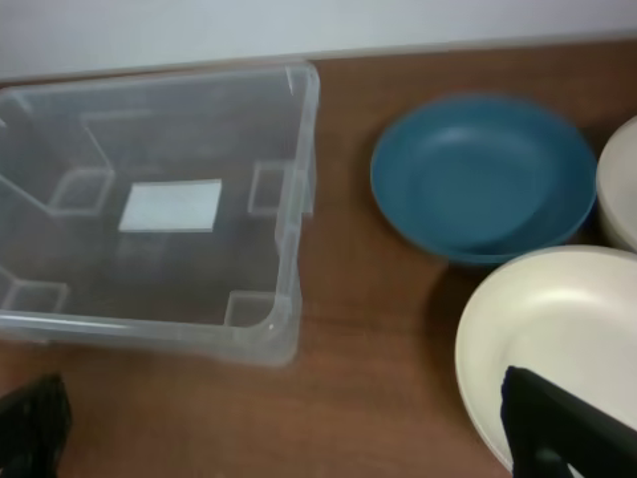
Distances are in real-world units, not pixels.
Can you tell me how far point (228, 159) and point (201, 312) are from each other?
0.195 metres

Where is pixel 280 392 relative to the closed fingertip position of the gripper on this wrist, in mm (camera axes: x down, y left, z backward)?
(106, 25, -298)

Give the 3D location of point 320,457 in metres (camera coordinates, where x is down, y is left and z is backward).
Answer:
(0.183, -0.001, -0.362)

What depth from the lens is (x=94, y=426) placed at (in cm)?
39.3

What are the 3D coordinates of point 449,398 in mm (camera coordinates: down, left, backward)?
(135, -109, -375)

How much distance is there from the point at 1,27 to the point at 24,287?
1.484 feet

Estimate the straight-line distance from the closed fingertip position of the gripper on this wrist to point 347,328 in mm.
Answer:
327

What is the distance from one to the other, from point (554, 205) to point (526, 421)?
0.407 m

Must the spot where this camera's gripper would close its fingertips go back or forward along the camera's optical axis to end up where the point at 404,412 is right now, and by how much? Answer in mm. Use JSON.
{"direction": "forward", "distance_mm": 278}

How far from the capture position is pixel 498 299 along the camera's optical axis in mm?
380

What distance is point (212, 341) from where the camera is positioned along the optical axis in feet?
0.946

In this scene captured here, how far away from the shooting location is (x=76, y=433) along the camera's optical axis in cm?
39.1

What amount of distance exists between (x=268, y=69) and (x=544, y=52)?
37.8 centimetres

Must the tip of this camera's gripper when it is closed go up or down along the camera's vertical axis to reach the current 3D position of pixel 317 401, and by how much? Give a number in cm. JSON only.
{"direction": "down", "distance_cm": 11.0}

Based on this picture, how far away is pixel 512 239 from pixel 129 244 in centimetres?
41.9

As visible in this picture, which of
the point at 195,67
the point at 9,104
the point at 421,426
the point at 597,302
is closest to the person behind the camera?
the point at 421,426

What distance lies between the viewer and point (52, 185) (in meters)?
0.539

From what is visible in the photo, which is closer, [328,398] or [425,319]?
[328,398]

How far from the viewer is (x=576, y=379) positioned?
1.219ft

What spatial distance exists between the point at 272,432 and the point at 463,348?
0.581ft

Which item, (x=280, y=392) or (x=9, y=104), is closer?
(x=280, y=392)

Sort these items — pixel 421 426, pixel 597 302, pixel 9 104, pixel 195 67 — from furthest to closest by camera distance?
pixel 195 67
pixel 9 104
pixel 597 302
pixel 421 426

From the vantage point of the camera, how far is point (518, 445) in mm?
88

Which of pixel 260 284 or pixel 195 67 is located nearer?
pixel 260 284

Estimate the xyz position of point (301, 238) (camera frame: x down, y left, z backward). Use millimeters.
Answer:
(-1, 20, -474)

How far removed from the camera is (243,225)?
48.9 centimetres

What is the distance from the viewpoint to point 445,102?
1.596 ft
